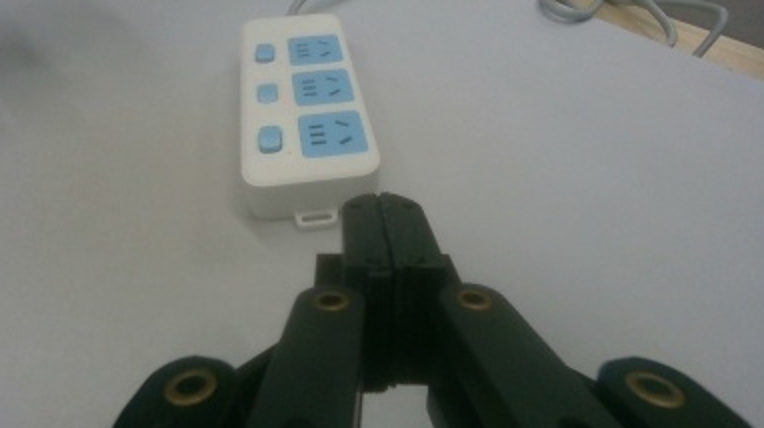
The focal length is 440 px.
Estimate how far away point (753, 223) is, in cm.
23.2
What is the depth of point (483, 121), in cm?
28.7
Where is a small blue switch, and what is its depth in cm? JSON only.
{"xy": [271, 139], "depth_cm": 22.8}
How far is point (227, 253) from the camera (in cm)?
22.1
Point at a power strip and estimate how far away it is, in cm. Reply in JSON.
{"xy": [309, 151], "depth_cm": 22.5}
